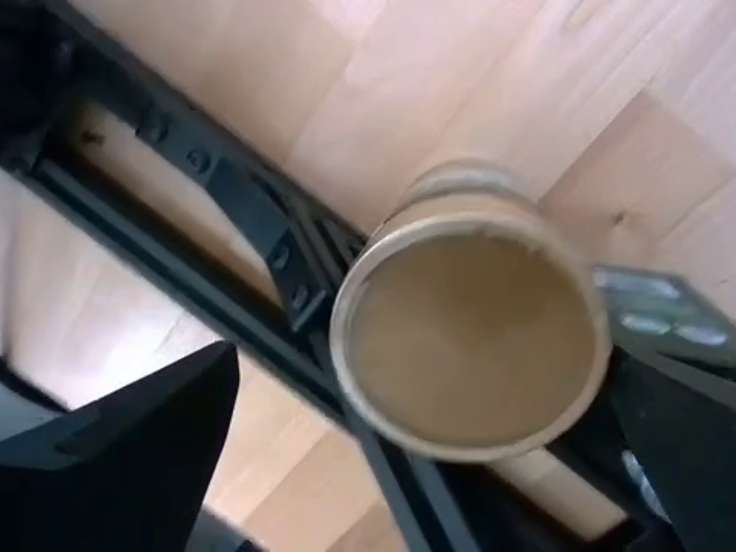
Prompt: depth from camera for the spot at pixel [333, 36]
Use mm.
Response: 192

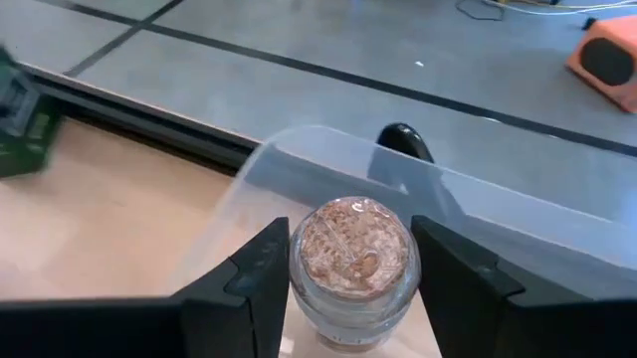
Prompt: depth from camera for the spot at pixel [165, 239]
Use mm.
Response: 190

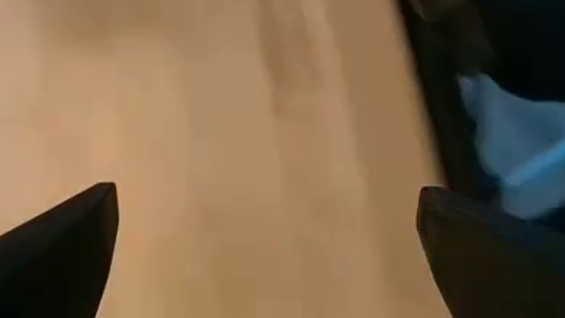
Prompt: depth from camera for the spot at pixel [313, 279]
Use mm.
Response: 279

